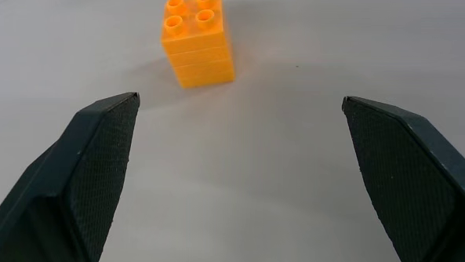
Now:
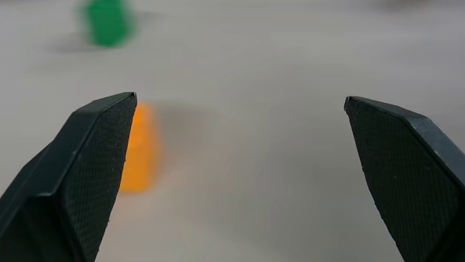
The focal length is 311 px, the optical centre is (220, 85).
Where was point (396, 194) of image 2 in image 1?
on the gripper
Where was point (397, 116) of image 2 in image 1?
on the gripper
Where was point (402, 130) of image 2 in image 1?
on the gripper
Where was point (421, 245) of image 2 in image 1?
on the gripper
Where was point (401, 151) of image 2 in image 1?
on the gripper
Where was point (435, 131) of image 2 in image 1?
on the gripper
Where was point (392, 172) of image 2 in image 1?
on the gripper
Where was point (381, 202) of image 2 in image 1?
on the gripper
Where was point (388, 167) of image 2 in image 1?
on the gripper
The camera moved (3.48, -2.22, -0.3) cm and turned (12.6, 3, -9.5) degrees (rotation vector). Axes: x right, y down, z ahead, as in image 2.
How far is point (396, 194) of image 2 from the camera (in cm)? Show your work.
In image 1: it moves with the camera, so can't triangulate
Estimated depth ≈ 7.4 cm
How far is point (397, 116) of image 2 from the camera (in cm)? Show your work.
In image 1: it moves with the camera, so can't triangulate
Estimated depth ≈ 7.6 cm
